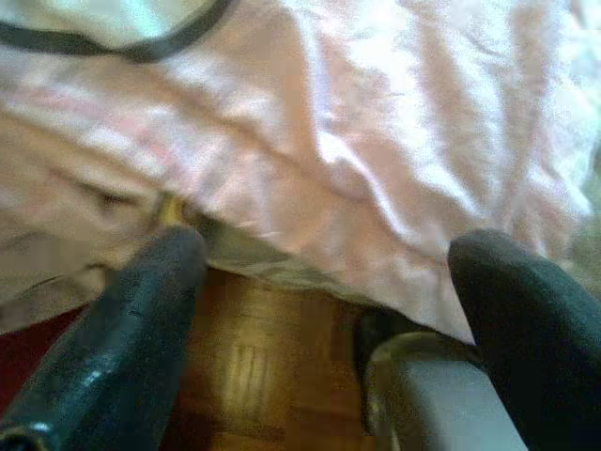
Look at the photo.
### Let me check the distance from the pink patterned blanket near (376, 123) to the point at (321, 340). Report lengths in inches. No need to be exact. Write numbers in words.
Twenty inches

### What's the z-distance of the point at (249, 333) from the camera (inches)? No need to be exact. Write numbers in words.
Twenty-six inches

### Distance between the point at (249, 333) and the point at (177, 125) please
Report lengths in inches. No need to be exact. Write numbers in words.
Twenty-one inches

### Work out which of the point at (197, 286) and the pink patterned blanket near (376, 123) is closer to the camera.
The point at (197, 286)

